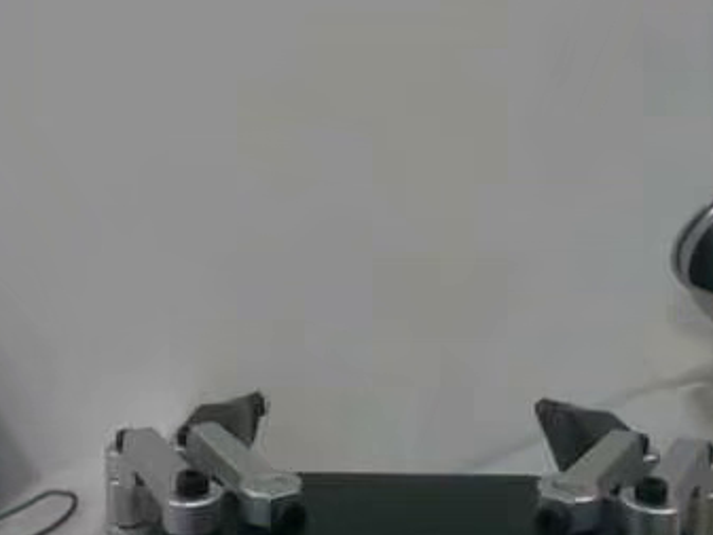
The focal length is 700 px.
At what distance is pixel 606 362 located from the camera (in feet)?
2.354

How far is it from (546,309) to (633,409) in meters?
0.138

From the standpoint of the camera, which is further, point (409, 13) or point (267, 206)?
point (267, 206)

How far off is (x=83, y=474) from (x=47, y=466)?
0.117 m

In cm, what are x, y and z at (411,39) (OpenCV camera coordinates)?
(5.3, -22.0, 66.0)

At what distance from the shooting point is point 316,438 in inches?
30.63

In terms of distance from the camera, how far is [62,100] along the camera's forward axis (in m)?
0.713

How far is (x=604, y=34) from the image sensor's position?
636 millimetres

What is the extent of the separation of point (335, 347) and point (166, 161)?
26.2cm

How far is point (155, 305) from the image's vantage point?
759 millimetres

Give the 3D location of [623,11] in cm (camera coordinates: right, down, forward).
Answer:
(24.8, -23.8, 62.9)

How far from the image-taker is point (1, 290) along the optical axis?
0.773 metres

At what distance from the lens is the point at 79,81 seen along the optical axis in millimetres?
706

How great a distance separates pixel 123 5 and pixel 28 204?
23.4cm

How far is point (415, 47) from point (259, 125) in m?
0.174

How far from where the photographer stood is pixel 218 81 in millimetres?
692

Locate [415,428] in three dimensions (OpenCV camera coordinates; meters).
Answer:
(0.065, 0.173, 0.761)

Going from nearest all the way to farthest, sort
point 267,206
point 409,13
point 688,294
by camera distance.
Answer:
1. point 688,294
2. point 409,13
3. point 267,206

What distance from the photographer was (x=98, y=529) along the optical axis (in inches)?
22.53

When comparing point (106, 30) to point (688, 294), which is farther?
point (106, 30)

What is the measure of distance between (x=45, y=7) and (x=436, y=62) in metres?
0.395

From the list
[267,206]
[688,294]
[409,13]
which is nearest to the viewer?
[688,294]

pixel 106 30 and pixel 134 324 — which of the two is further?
pixel 134 324
